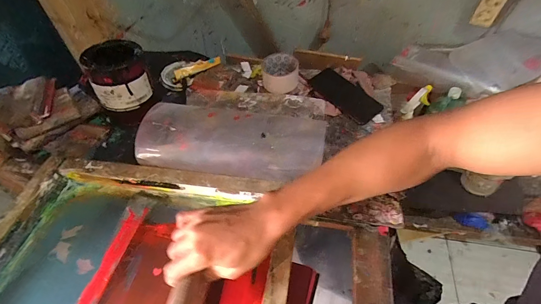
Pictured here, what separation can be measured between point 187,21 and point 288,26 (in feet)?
1.180

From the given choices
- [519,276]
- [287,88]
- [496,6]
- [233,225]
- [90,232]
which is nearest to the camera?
[233,225]

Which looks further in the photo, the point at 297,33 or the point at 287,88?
the point at 297,33

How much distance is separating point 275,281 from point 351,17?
0.829 m

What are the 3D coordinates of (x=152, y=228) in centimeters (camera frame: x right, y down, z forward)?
(-18.7, 12.1, 46.9)

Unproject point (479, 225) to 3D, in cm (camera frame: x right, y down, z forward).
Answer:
(66.6, 23.6, 94.0)

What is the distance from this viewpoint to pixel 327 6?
3.012ft

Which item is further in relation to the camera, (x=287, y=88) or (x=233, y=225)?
(x=287, y=88)

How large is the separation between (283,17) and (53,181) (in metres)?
0.796

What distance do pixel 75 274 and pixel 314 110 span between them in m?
0.501

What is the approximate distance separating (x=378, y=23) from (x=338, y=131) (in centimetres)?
51.9

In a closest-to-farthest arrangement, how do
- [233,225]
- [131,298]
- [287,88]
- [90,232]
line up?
[233,225], [131,298], [90,232], [287,88]

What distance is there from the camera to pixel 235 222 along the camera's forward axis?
31.8 cm

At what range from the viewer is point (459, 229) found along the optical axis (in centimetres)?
96.0

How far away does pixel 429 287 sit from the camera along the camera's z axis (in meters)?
0.773

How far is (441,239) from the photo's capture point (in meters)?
1.064

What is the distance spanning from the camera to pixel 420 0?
2.593 ft

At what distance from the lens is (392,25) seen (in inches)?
35.36

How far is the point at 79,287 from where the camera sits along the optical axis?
41.8 cm

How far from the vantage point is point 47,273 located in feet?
1.436

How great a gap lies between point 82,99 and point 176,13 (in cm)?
56.2

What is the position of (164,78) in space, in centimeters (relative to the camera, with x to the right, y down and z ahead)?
(-25.3, -17.7, 70.6)
